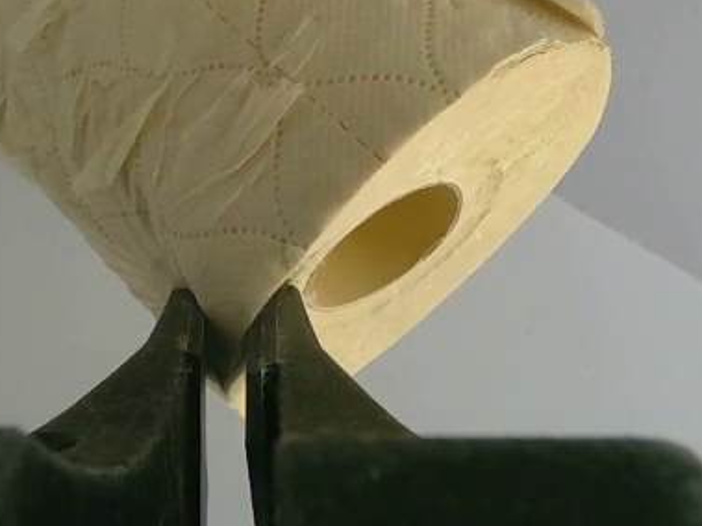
Input: what depth is pixel x=319, y=158 at
Output: 11.4 centimetres
Input: Between pixel x=636, y=213 and pixel x=108, y=93, which is at greater depth?
Output: Pixel x=636, y=213
Input: Compare the depth of pixel x=202, y=156 and pixel x=423, y=391; which is closer to the camera?
Output: Pixel x=202, y=156
Input: What depth would a depth sensor at the camera report for pixel x=130, y=226?
Output: 12.8 centimetres
Input: Depth reading at pixel x=197, y=50?
Output: 11.9 centimetres
